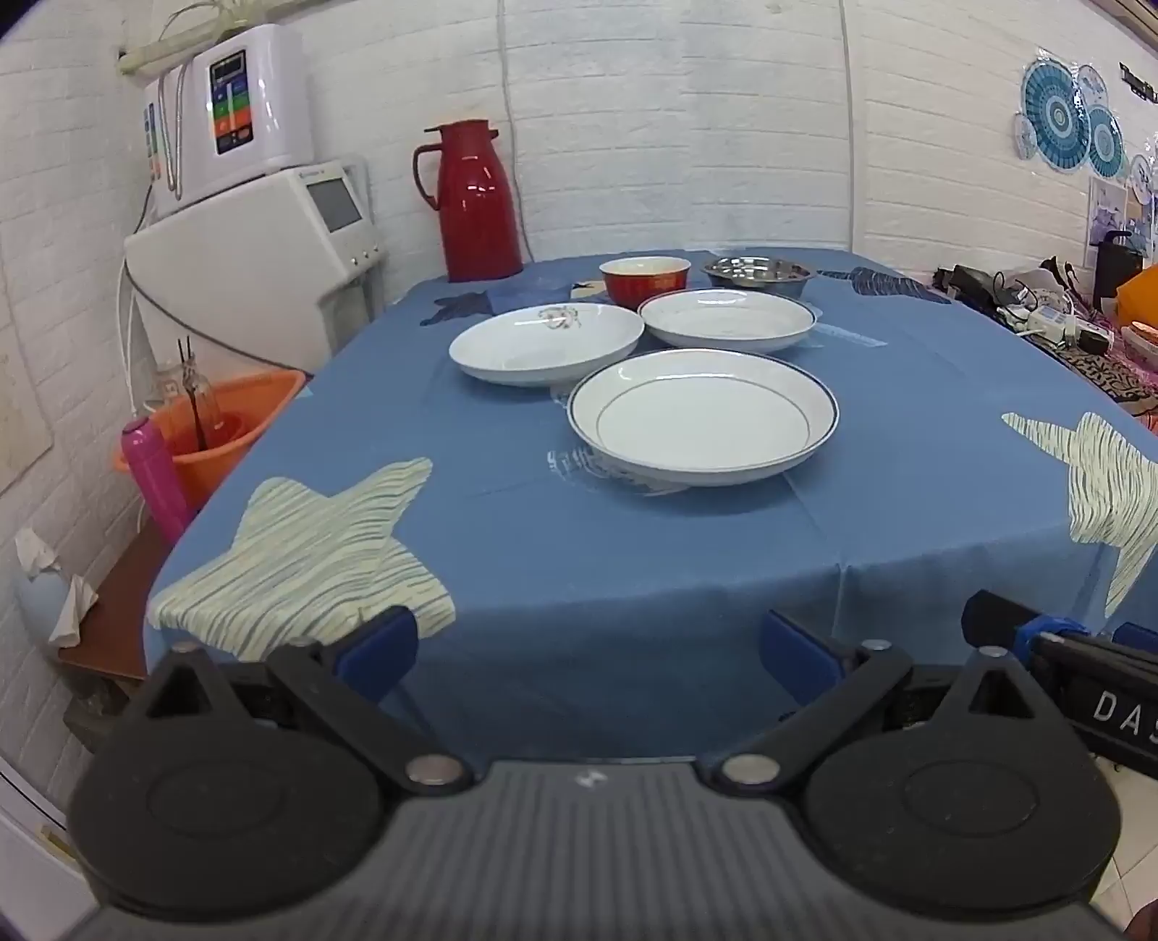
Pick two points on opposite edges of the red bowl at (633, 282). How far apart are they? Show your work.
Physical span: about 9.4 cm
Edges: (605, 285), (687, 279)
Apparent span = sqrt((687 - 605)^2 + (285 - 279)^2) = 82 px
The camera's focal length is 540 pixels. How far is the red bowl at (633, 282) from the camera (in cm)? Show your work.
Distance = focal length * physical span / apparent span = 540 * 9.4 / 82 = 61.9 cm
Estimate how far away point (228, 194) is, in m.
0.634
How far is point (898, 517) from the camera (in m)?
0.279
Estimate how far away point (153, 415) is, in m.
0.675
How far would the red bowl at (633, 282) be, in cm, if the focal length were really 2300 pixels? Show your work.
Distance = focal length * physical span / apparent span = 2300 * 9.4 / 82 = 263.7 cm
